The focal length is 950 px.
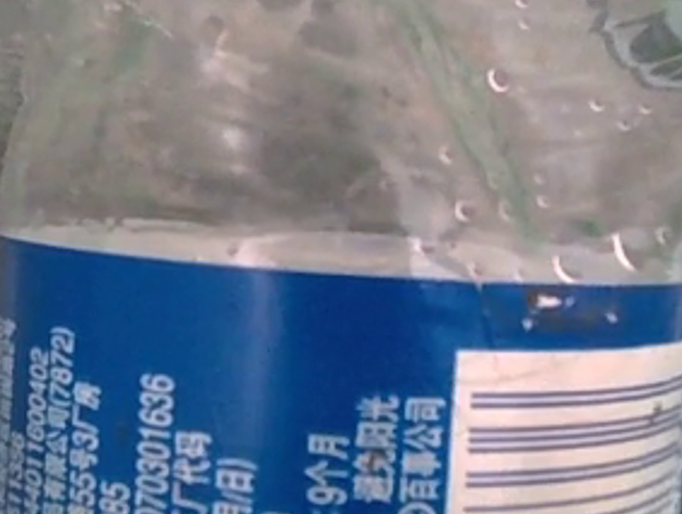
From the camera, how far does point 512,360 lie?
60 mm

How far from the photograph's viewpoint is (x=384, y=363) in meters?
0.058

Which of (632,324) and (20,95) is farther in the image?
(20,95)

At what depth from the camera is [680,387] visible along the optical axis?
7.0 cm

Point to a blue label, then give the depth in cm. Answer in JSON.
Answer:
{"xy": [341, 454], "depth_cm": 5.7}

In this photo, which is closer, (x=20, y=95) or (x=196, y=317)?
(x=196, y=317)

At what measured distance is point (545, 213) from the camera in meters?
0.066

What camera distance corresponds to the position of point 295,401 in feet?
0.189

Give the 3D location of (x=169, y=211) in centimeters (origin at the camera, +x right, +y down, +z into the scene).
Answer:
(-1.2, -0.3, 6.5)

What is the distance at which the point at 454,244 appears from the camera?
0.062m

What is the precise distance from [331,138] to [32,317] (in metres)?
0.024

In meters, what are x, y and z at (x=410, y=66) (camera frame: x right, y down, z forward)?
(0.005, -0.014, 0.069)

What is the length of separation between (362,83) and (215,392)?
0.025m

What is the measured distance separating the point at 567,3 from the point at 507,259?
2.7cm

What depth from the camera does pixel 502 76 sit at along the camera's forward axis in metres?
0.071

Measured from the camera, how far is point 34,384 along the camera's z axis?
6.5 centimetres
